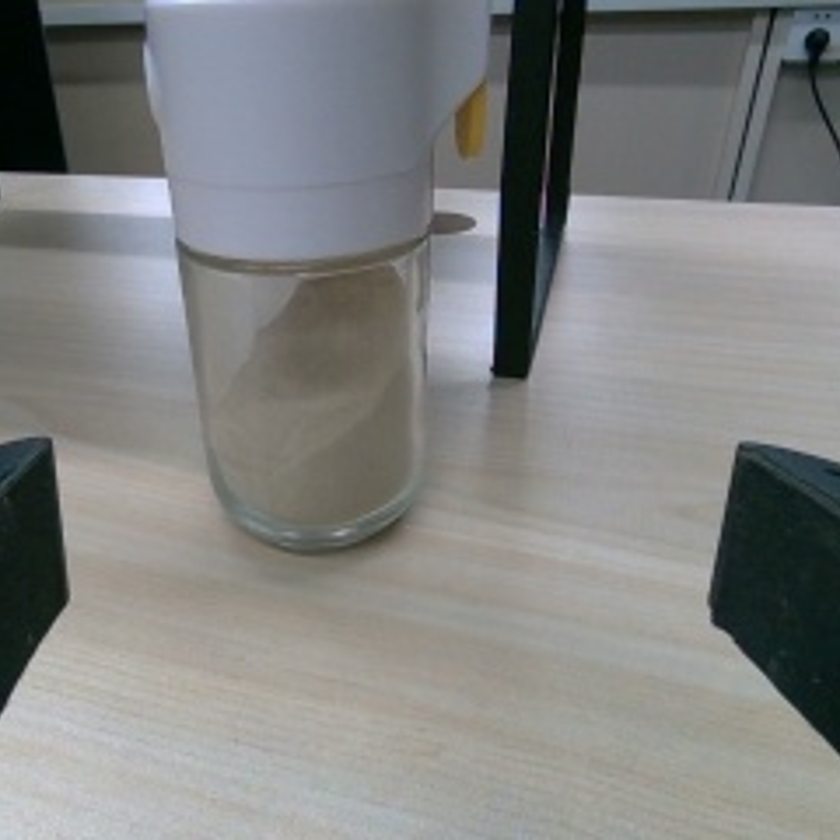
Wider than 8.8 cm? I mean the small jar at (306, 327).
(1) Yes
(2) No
(2) No
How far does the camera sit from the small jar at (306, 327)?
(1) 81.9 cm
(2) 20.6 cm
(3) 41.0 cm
(2) 20.6 cm
